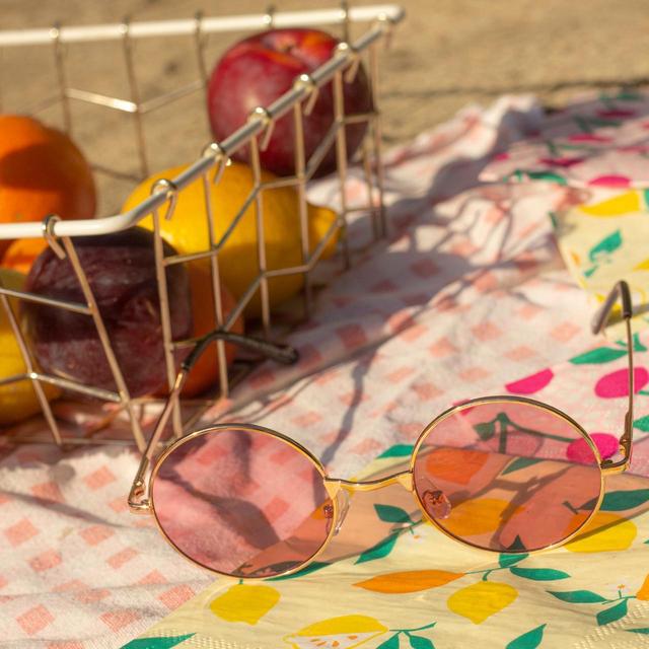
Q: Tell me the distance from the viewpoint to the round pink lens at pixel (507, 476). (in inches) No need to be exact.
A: 17 inches
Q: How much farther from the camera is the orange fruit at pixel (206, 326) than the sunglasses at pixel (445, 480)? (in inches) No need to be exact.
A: 3 inches
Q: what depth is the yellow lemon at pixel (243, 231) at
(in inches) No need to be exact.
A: 21 inches
